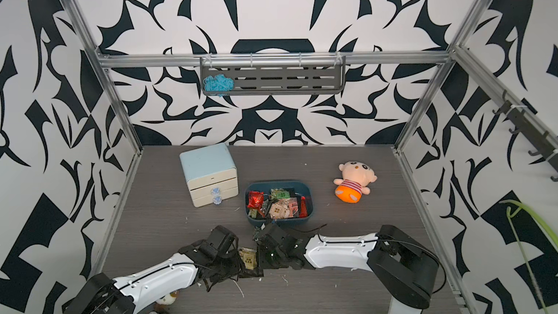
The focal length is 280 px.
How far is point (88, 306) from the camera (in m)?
0.43
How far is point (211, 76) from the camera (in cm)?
94.0
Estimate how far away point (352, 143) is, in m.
1.26
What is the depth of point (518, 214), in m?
0.70
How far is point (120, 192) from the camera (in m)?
1.14
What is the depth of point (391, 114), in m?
1.13
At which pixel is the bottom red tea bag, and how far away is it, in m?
(303, 214), 0.985 m
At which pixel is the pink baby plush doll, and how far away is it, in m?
(357, 176), 1.025 m
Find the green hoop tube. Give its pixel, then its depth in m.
(508, 210), 0.723 m
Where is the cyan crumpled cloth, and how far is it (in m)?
(218, 84), 0.921 m
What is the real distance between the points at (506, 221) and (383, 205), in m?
0.36
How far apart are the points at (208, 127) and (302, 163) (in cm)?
43.0
